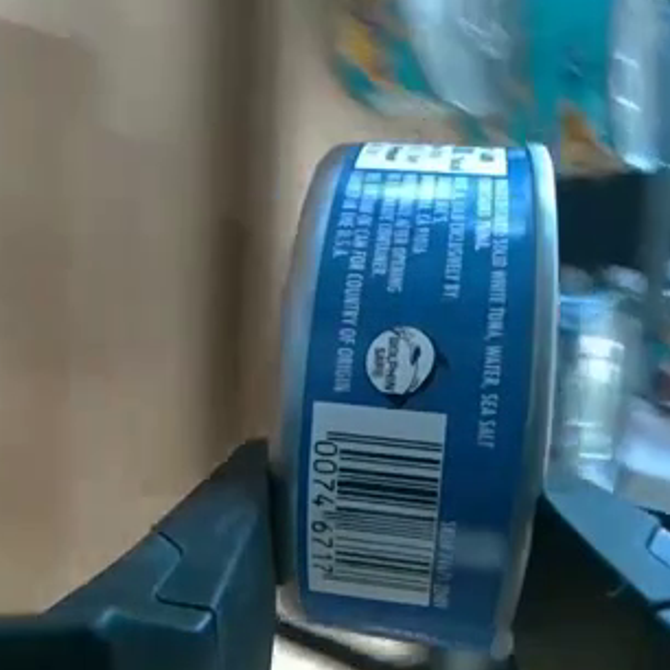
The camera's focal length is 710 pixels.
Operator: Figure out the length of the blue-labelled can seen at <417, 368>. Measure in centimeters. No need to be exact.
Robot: 7 centimeters
